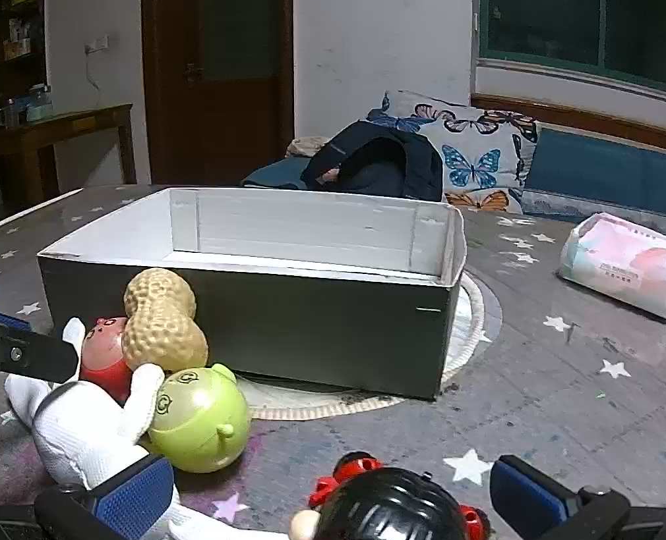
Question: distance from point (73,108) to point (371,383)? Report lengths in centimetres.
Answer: 295.2 cm

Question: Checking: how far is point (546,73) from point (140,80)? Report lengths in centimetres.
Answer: 209.2 cm

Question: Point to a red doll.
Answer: (103,355)

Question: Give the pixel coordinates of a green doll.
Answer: (199,421)

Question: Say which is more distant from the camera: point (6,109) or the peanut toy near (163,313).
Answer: Point (6,109)

